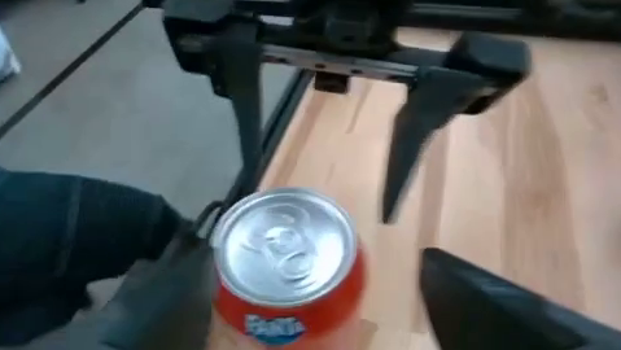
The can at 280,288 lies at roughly 0.14 metres from the camera.
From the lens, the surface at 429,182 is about 0.35 metres away.
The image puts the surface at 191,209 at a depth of 1.17 metres.
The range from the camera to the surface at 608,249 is 0.30 metres.
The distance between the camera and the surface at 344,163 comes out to 0.36 metres.
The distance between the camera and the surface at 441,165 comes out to 0.36 metres.
